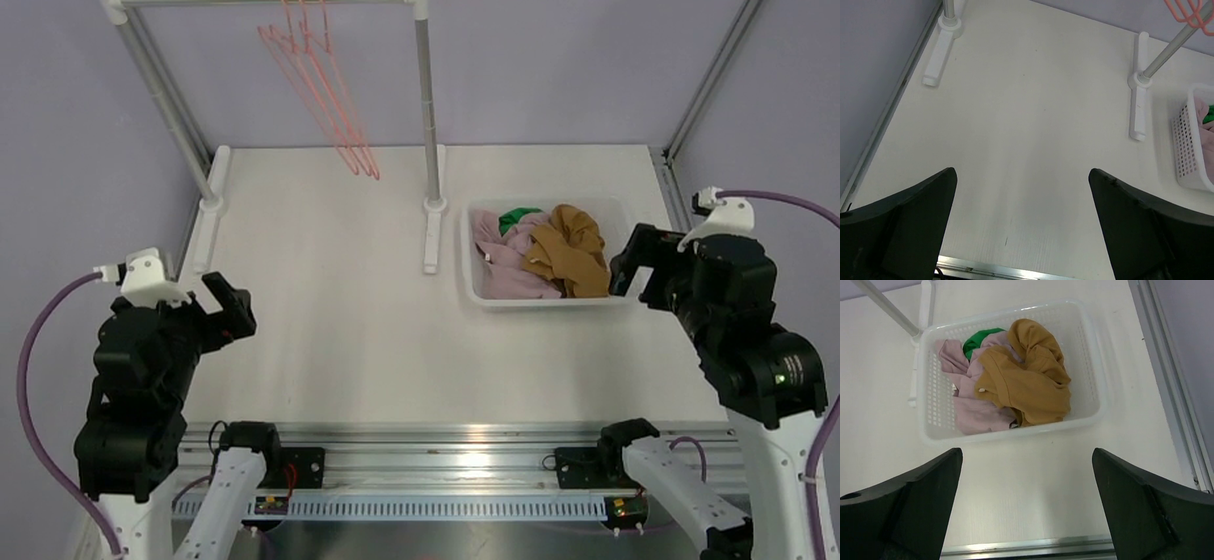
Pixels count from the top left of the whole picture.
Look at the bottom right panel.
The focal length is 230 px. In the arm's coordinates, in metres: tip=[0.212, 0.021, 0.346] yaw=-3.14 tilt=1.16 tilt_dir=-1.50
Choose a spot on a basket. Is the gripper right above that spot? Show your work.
Basket: at (1088, 356)
Where the gripper would land: (1053, 476)
Error right in the image ≈ 0.078 m
Error up in the image ≈ 0.217 m
Image right, in the arm's axes = (cos(yaw), sin(yaw)) = (cos(-3.14), sin(-3.14)) = (-1.000, -0.002)
Image up, in the arm's axes = (-sin(yaw), cos(yaw)) = (0.002, -1.000)
Move = error right * image right + error up * image up = 0.078 * (-1.000, -0.002) + 0.217 * (0.002, -1.000) = (-0.078, -0.217) m
Target = tip + move = (0.212, 0.021) + (-0.078, -0.217) = (0.134, -0.196) m
Length of the move = sqrt((-0.078)^2 + (-0.217)^2) = 0.231 m
Lined up (within 0.02 m)? 0.231 >= 0.02, so no
